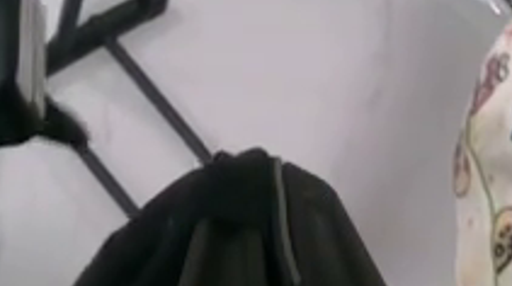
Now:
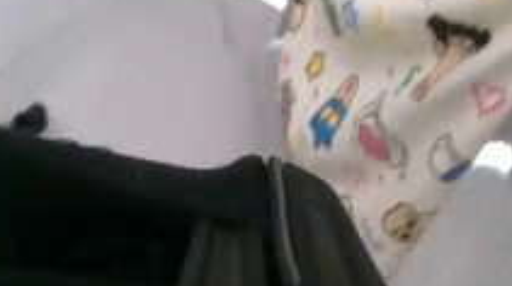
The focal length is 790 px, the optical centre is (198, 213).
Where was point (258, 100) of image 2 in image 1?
[386, 44]
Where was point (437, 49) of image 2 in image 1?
out of view
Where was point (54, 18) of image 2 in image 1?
out of view
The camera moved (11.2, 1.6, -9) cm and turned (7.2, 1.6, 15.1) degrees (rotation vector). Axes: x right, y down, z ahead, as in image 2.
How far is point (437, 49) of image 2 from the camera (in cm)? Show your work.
Same point in image 1: out of view, so can't triangulate
Estimated depth ~ 51.1 cm
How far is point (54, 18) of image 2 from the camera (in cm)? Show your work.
Same point in image 1: out of view, so can't triangulate
Estimated depth ~ 146.0 cm
